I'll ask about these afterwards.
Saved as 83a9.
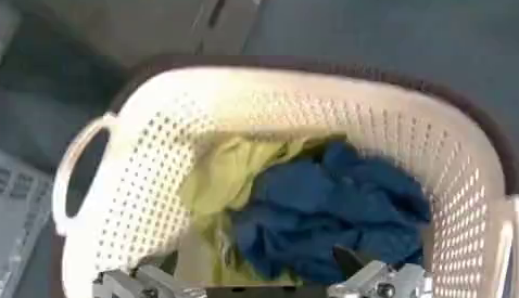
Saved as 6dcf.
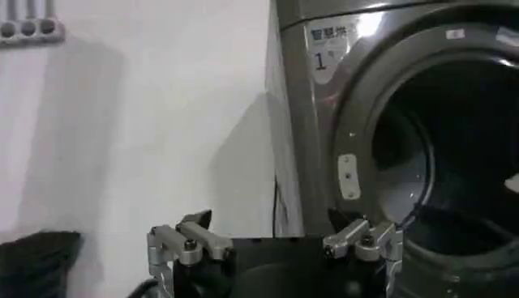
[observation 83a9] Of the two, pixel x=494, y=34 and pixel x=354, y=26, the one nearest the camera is pixel x=494, y=34.
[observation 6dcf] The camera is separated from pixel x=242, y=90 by one hundred thirty-seven centimetres.
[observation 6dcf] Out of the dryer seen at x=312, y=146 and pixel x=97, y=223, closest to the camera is the dryer seen at x=312, y=146.
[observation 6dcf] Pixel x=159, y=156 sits one hundred thirty-four centimetres from the camera.
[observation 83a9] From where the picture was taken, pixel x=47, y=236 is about sixty-four centimetres away.
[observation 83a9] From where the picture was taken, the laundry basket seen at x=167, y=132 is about forty-six centimetres away.
